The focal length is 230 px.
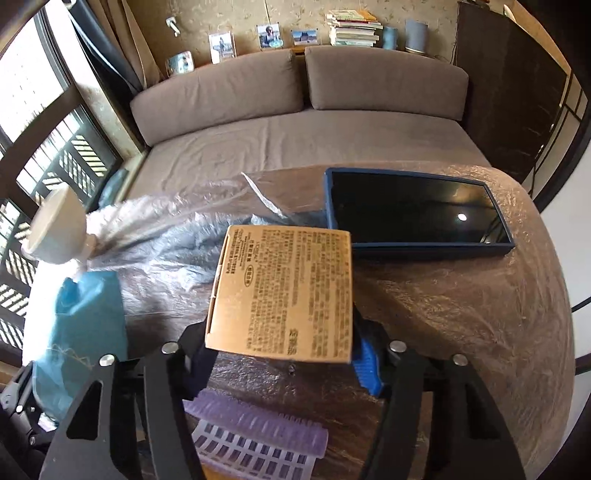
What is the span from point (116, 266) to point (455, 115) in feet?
5.07

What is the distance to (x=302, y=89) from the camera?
92.1cm

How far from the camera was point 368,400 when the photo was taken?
0.324 feet

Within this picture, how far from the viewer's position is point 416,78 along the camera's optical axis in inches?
28.95

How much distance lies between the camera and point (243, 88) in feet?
2.83

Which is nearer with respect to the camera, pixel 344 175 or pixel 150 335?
pixel 150 335

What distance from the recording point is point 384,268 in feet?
0.46

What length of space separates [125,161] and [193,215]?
4.611ft

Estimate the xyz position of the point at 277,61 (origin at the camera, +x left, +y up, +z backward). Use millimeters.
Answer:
(28, 838, -752)

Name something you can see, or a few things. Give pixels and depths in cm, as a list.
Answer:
- brown printed cardboard box [288,288]: 9.3 cm
- brown sofa [295,141]: 86.8 cm
- dark tablet [417,211]: 14.1 cm

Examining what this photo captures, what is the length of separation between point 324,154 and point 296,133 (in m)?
0.20

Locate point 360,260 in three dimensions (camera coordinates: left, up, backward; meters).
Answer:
(-0.049, -0.006, -0.142)

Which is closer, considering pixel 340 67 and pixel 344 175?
pixel 344 175

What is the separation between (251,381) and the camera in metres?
0.11

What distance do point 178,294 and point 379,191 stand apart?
0.534 feet

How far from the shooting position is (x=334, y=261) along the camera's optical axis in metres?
0.10

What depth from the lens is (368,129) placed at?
0.86 metres

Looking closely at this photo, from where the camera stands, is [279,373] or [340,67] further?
[340,67]
